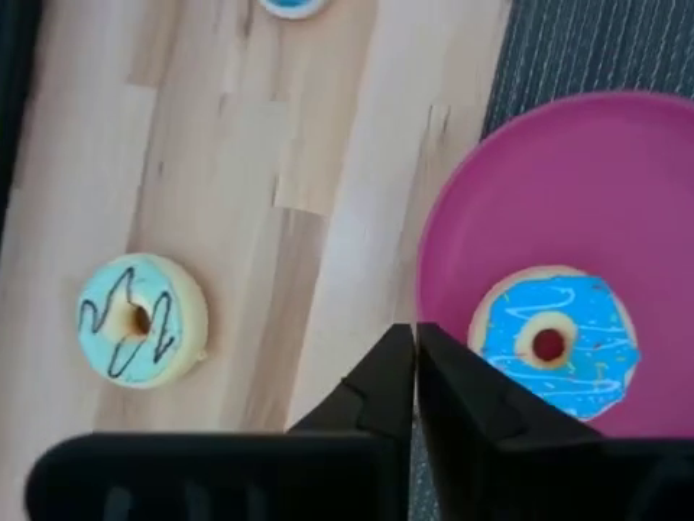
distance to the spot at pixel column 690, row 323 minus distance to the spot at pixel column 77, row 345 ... -88 millimeters.
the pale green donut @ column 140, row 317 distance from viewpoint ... 281 millimeters.
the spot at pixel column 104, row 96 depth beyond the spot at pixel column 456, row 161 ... 48 millimeters.
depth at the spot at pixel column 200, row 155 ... 298 millimeters.
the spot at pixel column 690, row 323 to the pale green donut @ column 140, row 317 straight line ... 304 millimeters.
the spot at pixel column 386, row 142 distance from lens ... 273 millimeters.
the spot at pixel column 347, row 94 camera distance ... 278 millimeters.
